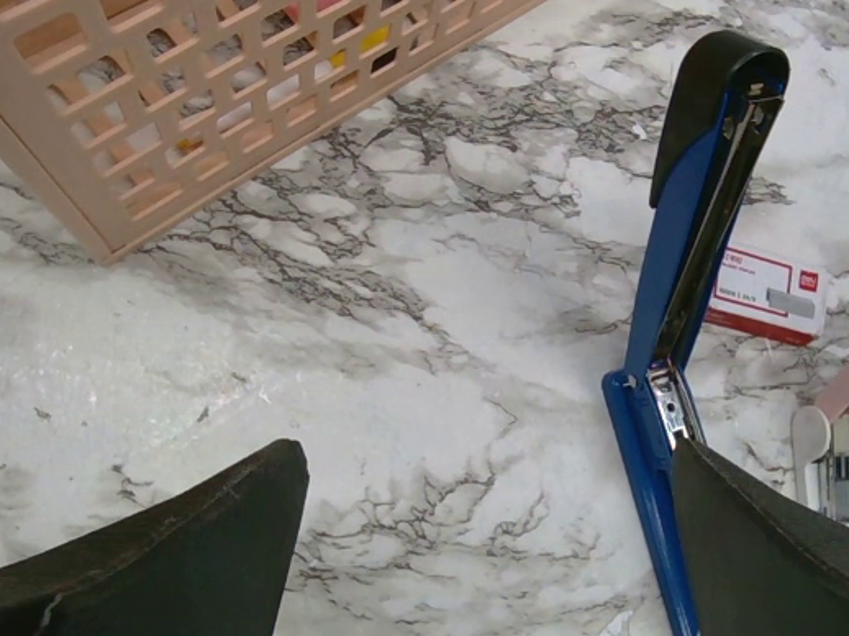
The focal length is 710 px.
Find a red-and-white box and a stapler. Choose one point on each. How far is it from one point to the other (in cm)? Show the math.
Red-and-white box: pixel (767, 300), depth: about 34.4 cm
Stapler: pixel (733, 71), depth: about 20.5 cm
Difference across the image: about 7.9 cm
Depth difference = 34.4 - 20.5 = 13.9 cm
Distance = sqrt(difference across the image^2 + depth difference^2) = sqrt(7.9^2 + 13.9^2) = 16.0 cm
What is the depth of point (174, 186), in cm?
26.3
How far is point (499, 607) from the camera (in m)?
0.301
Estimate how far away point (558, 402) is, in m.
0.322
